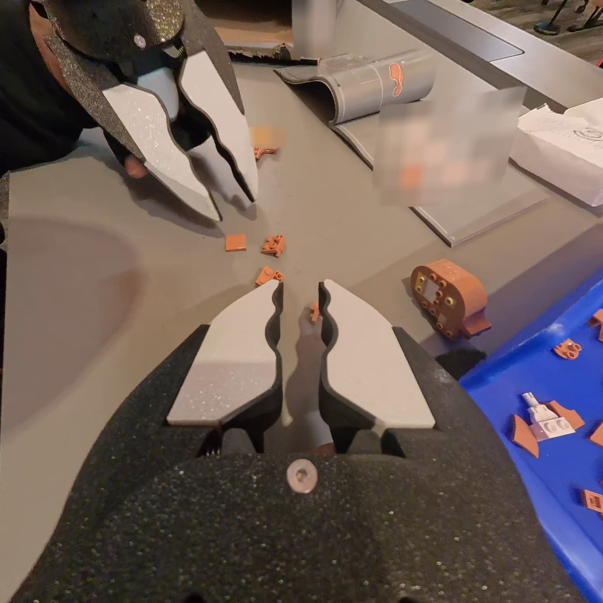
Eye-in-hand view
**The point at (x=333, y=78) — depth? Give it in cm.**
Its depth is about 26 cm.

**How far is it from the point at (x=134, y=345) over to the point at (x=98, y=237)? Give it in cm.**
My estimate is 11 cm.

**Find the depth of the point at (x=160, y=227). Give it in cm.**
Roughly 21 cm from the viewpoint.

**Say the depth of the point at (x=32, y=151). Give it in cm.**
The point at (x=32, y=151) sits about 24 cm away.

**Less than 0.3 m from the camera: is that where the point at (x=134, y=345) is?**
Yes

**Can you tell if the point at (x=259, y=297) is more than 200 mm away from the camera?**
No

